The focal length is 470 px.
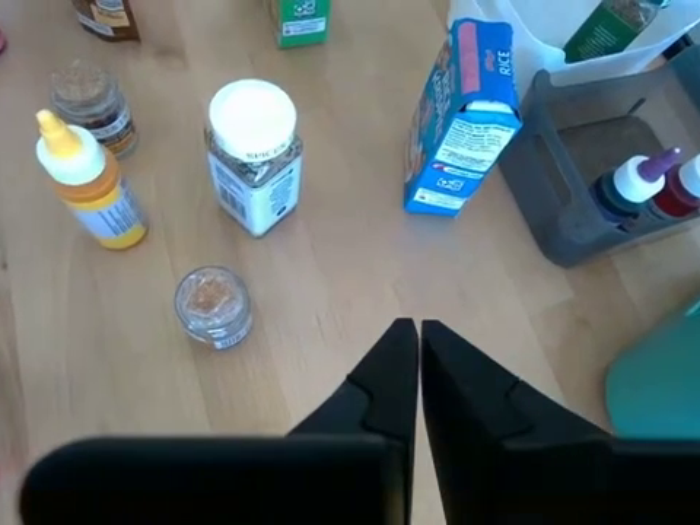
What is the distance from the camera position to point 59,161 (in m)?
0.24

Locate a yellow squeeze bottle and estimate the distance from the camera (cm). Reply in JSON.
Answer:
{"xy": [86, 184], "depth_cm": 25.0}

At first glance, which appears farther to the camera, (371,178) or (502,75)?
(371,178)

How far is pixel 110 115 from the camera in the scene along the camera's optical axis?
1.024ft

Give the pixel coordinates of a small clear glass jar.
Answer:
[213, 305]

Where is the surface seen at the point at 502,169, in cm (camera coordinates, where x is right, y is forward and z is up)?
(12.9, 39.3, 7.8)

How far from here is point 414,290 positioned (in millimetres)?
344

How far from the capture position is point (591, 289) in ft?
1.21

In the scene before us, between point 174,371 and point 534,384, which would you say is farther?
point 534,384

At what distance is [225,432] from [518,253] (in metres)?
0.25

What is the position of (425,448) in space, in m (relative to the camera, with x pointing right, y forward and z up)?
(0.049, 0.305, -0.121)

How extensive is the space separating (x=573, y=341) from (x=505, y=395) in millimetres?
319

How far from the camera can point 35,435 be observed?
27.7 cm

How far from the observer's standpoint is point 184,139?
360 mm

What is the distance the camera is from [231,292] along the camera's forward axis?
0.27 metres

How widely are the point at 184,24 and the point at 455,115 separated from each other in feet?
0.88

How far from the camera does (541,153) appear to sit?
1.123 feet

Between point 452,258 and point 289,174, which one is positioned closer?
point 289,174

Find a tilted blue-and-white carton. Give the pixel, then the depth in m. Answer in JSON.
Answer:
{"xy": [468, 118], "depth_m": 0.258}

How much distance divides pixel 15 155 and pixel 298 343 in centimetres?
23.4
